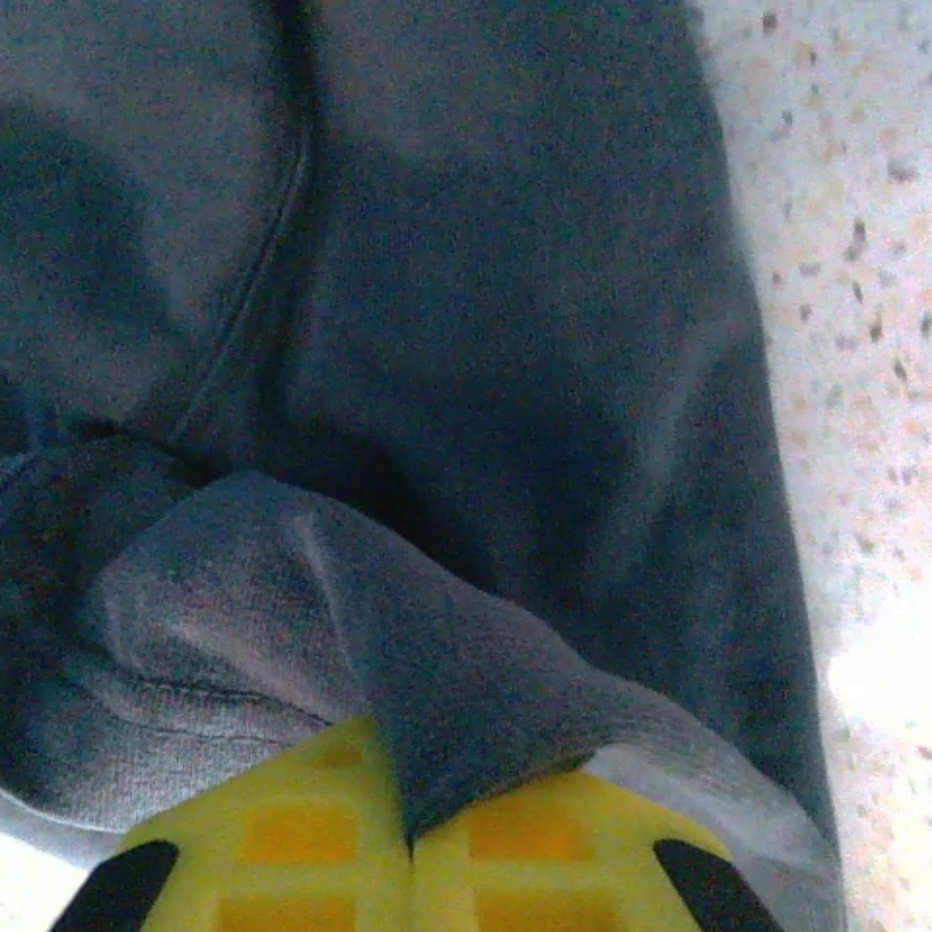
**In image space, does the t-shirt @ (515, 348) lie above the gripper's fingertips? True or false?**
true

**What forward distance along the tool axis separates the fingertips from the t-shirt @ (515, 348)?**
about 2.2 inches

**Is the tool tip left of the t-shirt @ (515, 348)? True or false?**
true

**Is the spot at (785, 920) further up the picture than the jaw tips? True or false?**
false

